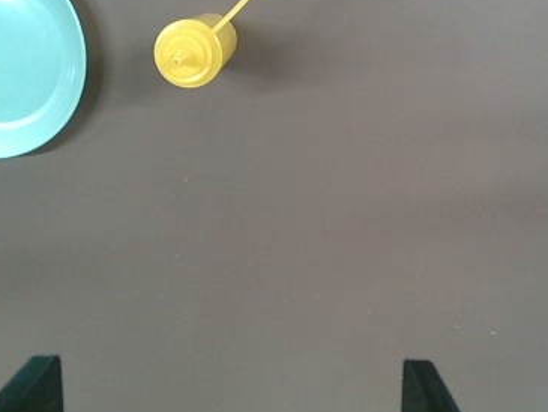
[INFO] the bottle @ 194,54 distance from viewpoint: 39.0 centimeters.
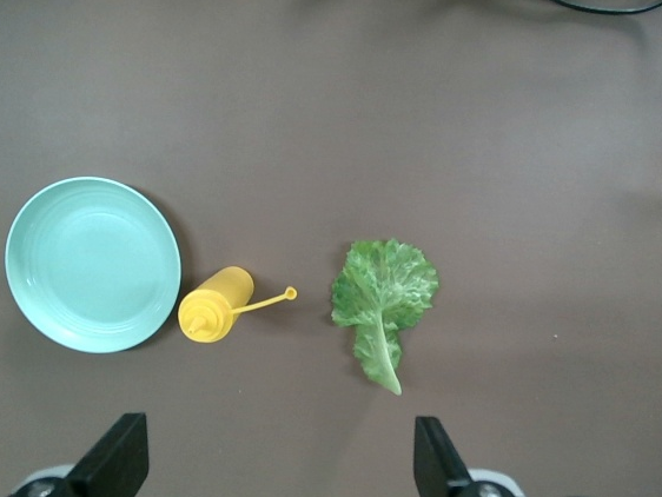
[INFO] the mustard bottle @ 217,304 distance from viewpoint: 38.5 centimeters.
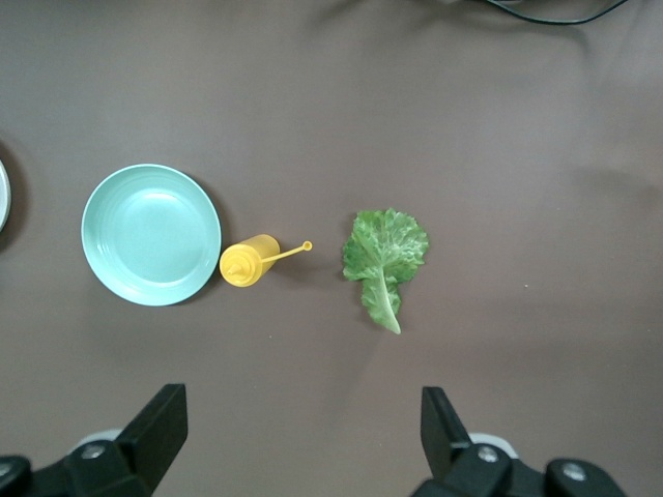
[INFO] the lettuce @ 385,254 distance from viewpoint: 56.0 centimeters.
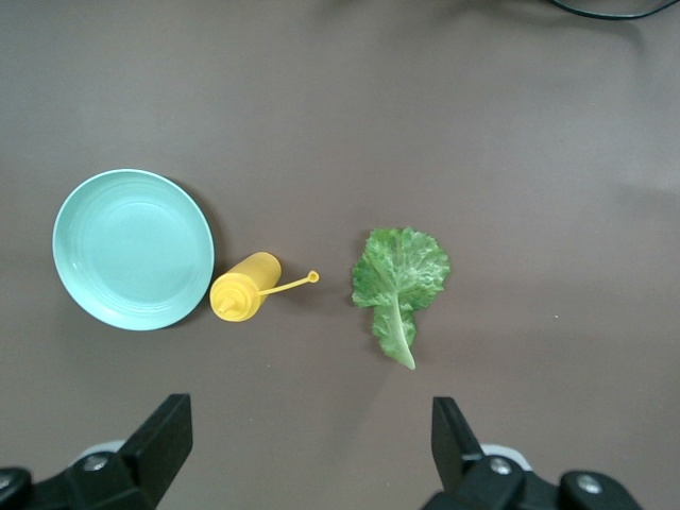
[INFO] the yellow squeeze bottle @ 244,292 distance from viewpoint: 38.0 centimeters.
